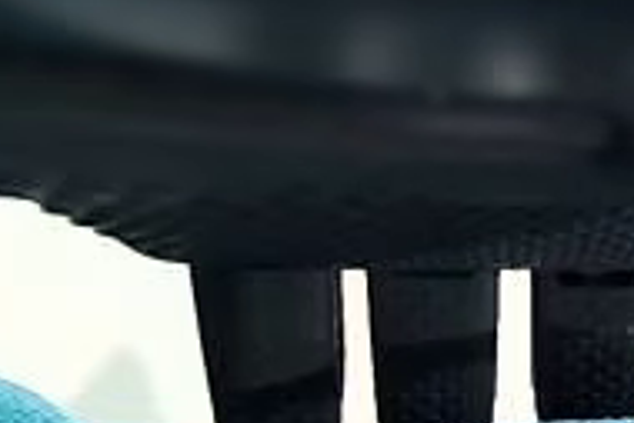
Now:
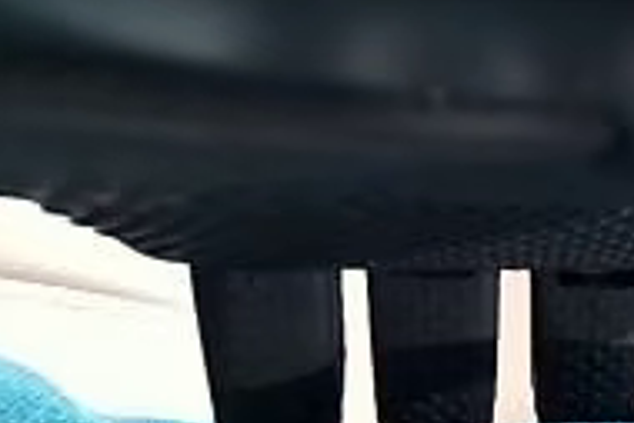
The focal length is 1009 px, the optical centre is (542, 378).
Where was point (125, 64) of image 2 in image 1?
on the gripper
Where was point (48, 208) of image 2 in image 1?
on the gripper
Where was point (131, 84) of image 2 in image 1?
on the gripper
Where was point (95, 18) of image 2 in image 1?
on the gripper
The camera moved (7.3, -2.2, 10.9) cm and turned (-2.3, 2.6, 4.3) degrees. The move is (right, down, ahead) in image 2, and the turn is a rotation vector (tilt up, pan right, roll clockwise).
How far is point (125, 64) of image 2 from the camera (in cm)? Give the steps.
Same point in image 1: it moves with the camera, so can't triangulate
Depth ~ 6.3 cm
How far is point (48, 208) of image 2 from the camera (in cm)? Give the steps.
Same point in image 1: it moves with the camera, so can't triangulate
Depth ~ 8.0 cm
